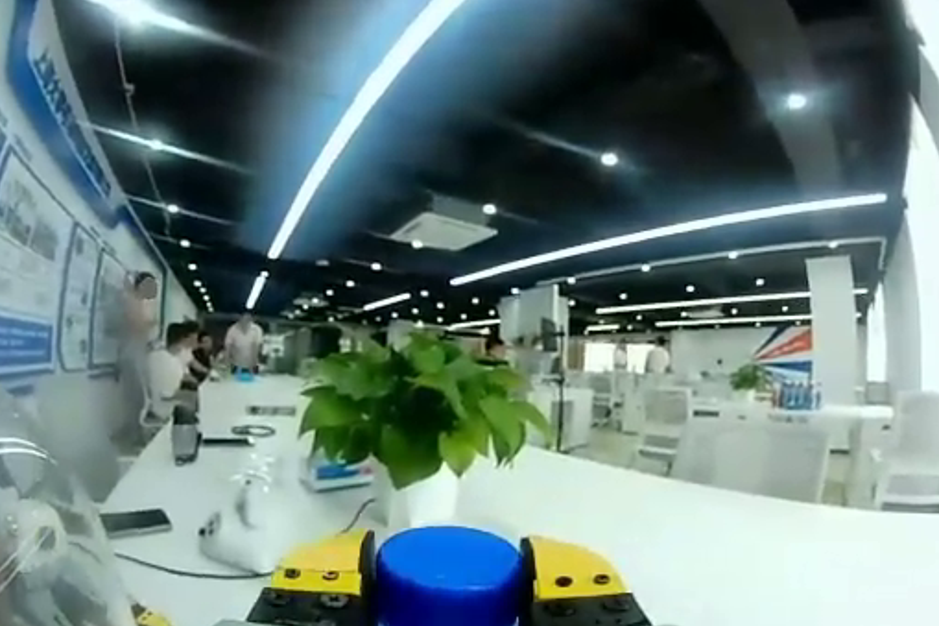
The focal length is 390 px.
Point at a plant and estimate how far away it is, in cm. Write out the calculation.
Pixel: (419, 410)
Edges: (404, 343), (435, 474)
Span in the image = √((435 - 404)² + (474 - 343)²) = 135 px
Actual span ≈ 19.0 cm
Depth = focal length · actual span / span in the image = 390 · 19.0 / 135 = 54.9 cm
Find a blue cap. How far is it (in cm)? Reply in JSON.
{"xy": [447, 580], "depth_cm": 8.1}
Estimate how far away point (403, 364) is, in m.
0.540
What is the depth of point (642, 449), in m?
2.398
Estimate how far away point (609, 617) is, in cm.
6.1
